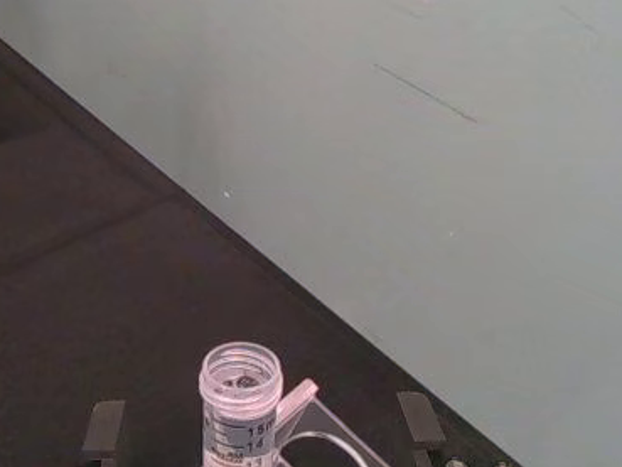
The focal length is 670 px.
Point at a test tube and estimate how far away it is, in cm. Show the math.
Pixel: (240, 439)
Opposite edges: (203, 450), (275, 450)
Span in pixels = 275 − 203 = 72 px
Physical span ≈ 1.7 cm
Depth = focal length × physical span ÷ span in pixels = 670 × 1.7 ÷ 72 = 15.8 cm
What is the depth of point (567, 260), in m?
0.627
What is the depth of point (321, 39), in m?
0.727
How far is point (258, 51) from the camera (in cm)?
78.8
